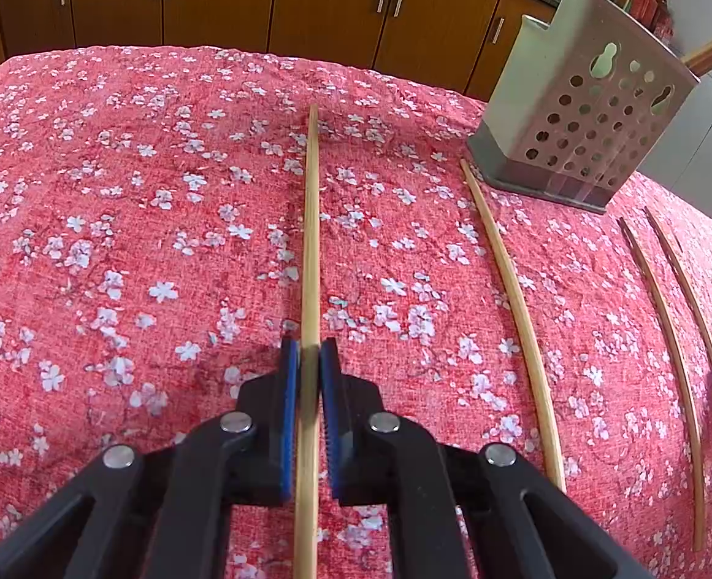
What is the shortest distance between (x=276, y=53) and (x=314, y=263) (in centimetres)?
122.7

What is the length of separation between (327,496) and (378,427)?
4.8 cm

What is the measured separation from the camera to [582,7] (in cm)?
12.1

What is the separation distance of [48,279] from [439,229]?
0.593 ft

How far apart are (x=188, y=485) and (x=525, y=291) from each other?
0.556 ft

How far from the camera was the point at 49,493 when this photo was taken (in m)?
0.07

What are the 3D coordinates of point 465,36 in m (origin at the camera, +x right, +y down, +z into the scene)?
(0.408, -0.850, 1.050)

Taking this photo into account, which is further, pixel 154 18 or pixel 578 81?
pixel 154 18

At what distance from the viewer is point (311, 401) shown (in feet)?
0.37

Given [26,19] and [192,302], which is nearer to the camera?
[192,302]

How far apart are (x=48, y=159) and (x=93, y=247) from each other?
0.261 ft

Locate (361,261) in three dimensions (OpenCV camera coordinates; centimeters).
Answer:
(0.2, -1.2, 16.0)

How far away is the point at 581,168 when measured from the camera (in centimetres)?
21.5

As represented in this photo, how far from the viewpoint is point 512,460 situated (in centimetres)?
6.5

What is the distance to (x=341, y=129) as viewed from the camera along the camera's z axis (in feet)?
0.71

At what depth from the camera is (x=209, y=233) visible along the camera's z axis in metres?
0.15

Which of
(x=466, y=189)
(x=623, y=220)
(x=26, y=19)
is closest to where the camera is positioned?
(x=466, y=189)

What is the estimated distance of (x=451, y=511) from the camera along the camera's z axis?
5.3 cm

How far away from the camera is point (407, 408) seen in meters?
0.13

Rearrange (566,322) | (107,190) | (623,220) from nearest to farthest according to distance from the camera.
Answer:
(107,190), (566,322), (623,220)

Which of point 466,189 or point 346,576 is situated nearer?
point 346,576

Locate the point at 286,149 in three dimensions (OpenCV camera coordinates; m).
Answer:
(-0.037, -0.076, 0.192)

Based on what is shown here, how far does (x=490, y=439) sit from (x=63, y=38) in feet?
5.23
